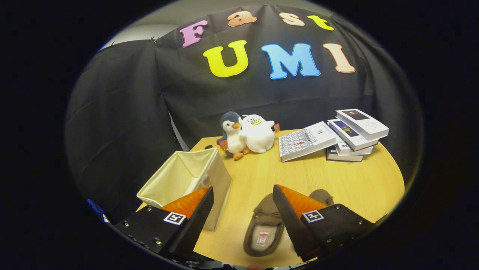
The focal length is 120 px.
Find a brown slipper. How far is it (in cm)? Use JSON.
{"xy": [264, 225], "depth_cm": 24.9}
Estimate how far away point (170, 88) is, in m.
0.82
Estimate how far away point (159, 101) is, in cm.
82.1
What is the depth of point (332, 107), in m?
0.65
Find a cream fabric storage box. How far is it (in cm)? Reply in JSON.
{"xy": [186, 176], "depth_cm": 45.5}
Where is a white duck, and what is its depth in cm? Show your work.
Position in the image: (257, 133)
Endpoints: (241, 129), (274, 138)
Apparent span = √((274 - 241)² + (138 - 129)²) = 34 px
Actual span ≈ 15.8 cm
Depth = focal length × actual span / apparent span = 120 × 15.8 / 34 = 55.8 cm
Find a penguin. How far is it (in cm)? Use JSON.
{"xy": [232, 135], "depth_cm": 55.1}
